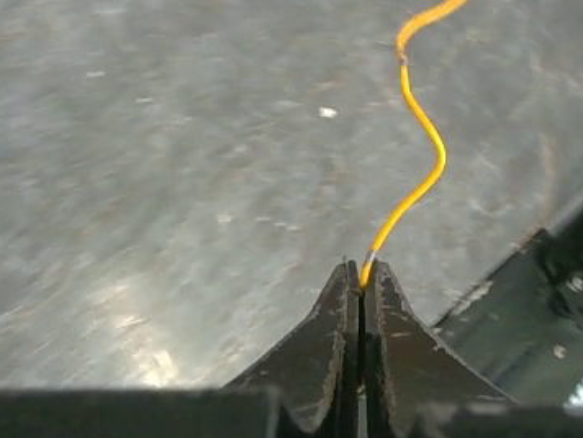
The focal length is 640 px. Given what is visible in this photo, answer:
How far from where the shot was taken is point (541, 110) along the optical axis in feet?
1.65

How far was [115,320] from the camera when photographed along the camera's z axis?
31.4cm

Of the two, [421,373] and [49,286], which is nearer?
[421,373]

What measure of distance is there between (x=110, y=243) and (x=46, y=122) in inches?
2.52

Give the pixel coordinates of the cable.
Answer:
(436, 17)

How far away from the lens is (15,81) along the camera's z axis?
312mm

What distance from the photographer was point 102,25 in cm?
33.7

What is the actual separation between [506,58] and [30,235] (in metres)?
0.37

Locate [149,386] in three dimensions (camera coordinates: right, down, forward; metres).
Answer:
(-0.066, 0.079, 0.316)

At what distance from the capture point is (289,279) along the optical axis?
0.36 meters

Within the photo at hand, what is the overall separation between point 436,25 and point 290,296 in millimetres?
235

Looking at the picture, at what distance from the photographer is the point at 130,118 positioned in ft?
1.10

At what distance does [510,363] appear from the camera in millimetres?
429

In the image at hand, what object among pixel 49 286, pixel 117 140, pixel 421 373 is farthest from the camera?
pixel 117 140

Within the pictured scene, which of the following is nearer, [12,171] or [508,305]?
[12,171]

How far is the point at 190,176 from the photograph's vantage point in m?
0.34

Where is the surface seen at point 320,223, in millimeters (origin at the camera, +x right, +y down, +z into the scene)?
(17, 3, 378)

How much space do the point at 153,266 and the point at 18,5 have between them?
0.457 feet
